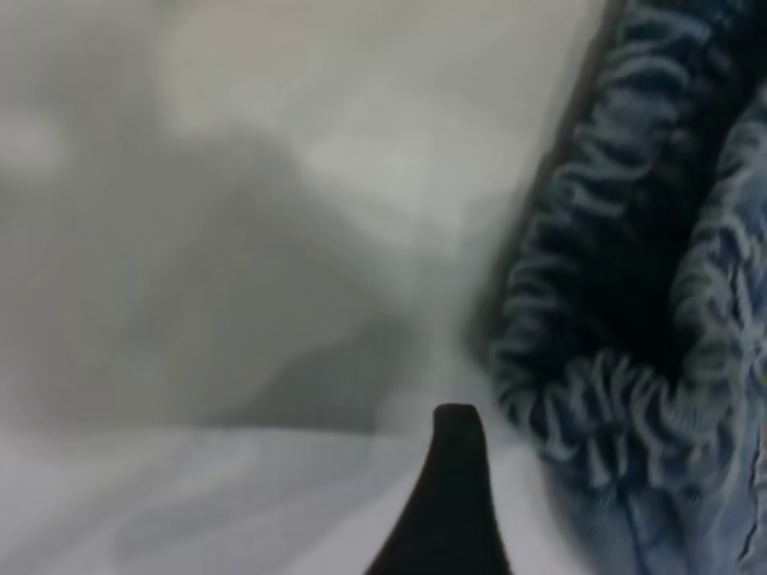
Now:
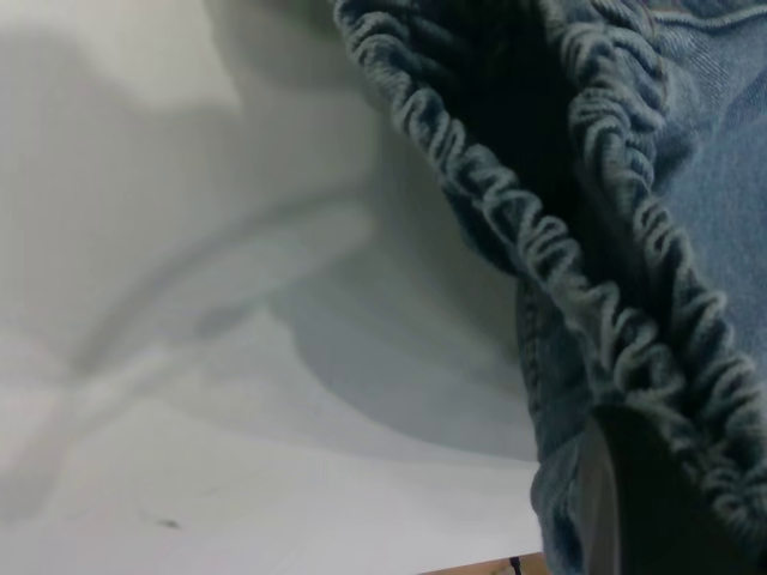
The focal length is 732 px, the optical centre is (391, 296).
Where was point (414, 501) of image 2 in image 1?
out of view
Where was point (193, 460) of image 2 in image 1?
out of view
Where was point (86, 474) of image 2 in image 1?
out of view
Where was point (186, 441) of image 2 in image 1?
out of view
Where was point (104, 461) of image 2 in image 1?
out of view
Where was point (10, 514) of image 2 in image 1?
out of view
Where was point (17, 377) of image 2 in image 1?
out of view
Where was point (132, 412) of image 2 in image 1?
out of view
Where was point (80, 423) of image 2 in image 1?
out of view
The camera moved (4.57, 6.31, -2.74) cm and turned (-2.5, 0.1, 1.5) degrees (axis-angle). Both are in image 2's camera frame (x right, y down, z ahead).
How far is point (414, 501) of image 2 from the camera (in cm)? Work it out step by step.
Same point in image 1: out of view, so can't triangulate
Depth by eye ≈ 28.0 cm
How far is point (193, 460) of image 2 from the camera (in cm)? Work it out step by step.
Same point in image 1: out of view, so can't triangulate
Depth by eye ≈ 21.0 cm
